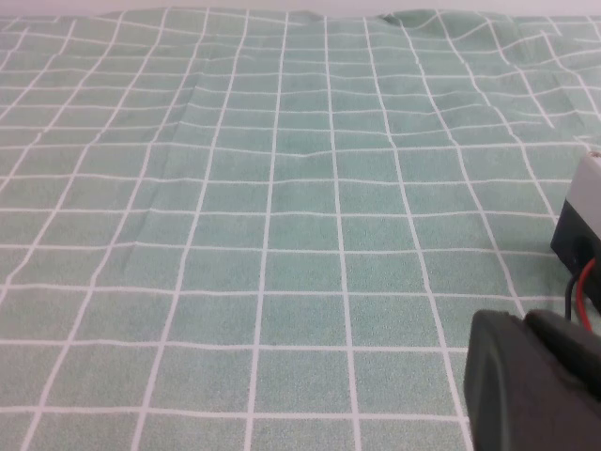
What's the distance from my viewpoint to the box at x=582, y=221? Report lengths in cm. roughly 32.6 centimeters
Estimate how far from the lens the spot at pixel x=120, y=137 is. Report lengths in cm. roughly 47.5 centimeters
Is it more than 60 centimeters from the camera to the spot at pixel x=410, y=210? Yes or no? no
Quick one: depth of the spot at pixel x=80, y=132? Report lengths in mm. roughly 482 millimeters
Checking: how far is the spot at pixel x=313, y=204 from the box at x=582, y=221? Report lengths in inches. roughly 6.6 inches
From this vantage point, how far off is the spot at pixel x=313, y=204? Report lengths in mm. roughly 399 millimeters
